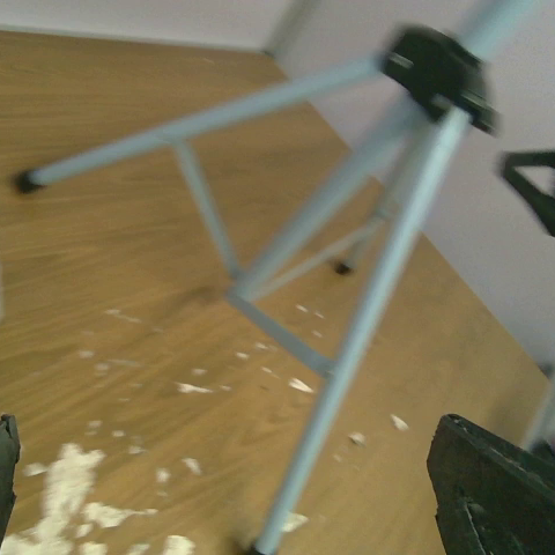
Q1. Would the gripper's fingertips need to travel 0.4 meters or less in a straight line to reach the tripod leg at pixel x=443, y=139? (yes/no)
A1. yes

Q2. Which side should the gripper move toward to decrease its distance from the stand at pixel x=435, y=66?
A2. right

